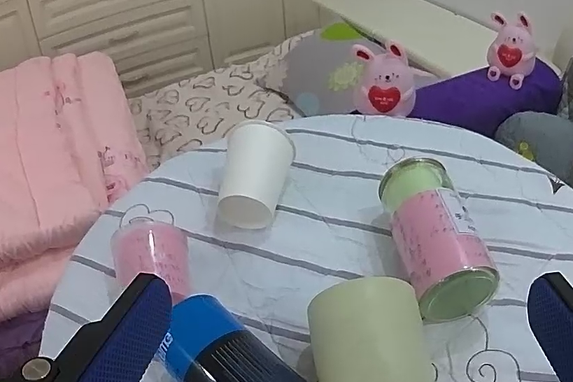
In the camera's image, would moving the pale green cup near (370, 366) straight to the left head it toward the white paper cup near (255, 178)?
yes
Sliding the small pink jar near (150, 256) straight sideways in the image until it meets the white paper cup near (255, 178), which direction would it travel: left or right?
right
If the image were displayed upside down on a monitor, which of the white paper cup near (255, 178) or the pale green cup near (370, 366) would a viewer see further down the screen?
the white paper cup
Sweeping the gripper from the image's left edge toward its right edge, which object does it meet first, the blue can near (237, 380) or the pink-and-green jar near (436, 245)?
the blue can
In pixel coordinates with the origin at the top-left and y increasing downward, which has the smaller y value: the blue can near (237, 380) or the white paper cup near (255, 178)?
the white paper cup
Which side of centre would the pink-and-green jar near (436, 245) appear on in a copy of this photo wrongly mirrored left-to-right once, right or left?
left
